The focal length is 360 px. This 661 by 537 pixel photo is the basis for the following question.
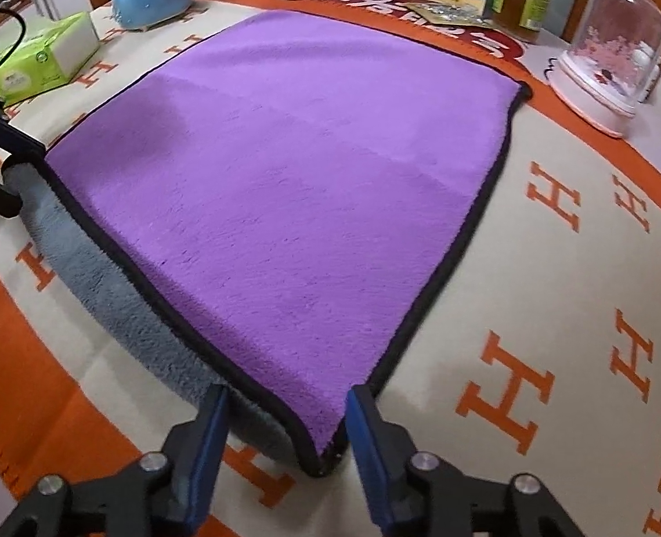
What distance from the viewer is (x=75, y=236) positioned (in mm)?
154

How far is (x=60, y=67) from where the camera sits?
245 mm

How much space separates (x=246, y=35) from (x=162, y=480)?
1.164ft

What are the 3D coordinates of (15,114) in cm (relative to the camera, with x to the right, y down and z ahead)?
(-33.9, -18.7, 25.0)

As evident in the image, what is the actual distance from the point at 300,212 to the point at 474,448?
0.143 meters

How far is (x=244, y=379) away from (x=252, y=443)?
0.027 meters

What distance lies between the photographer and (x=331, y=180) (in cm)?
19.4

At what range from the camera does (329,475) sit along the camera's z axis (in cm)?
12.7

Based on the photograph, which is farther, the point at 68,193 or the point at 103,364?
the point at 68,193

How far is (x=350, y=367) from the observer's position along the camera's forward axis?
0.146 meters

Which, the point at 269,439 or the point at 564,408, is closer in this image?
the point at 269,439

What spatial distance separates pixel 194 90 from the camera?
236 mm

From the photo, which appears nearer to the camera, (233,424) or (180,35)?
(233,424)

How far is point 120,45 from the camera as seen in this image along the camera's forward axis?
0.303 m

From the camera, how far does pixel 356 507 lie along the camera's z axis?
0.396 ft

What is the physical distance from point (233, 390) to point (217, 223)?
0.090 metres

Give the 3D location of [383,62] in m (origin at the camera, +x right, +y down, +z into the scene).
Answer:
(0.049, -0.172, 0.261)
